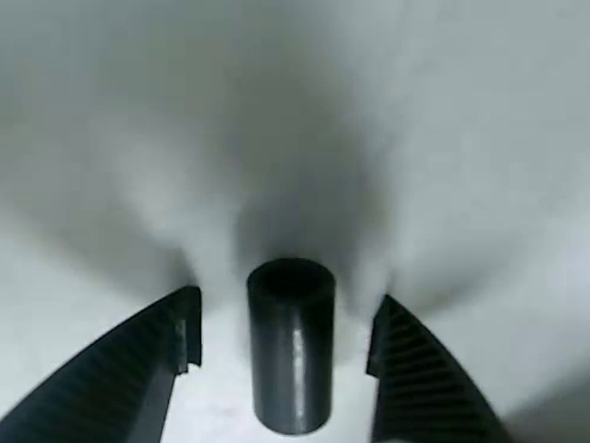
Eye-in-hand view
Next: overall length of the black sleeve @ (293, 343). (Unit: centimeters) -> Maybe 3.9 cm.
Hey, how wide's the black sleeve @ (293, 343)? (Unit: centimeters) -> Something like 1.7 cm.
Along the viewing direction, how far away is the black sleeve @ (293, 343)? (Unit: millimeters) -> The depth is 108 mm.
